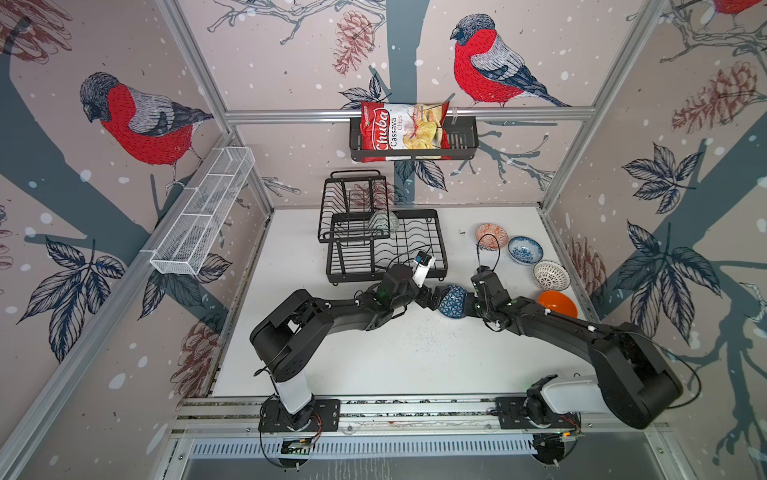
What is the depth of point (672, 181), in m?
0.699
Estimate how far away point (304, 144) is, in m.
1.077
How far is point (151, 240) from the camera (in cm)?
66.4
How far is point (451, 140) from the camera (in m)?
0.973
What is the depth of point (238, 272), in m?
1.086
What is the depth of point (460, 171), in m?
1.178
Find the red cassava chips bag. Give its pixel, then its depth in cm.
(384, 127), 90.9 cm
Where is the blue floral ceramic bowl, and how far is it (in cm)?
(525, 249), 107.7 cm
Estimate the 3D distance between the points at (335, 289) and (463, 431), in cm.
55.0
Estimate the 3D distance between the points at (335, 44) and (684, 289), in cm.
109.6
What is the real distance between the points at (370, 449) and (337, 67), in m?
1.049
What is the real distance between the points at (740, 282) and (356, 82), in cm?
103.7
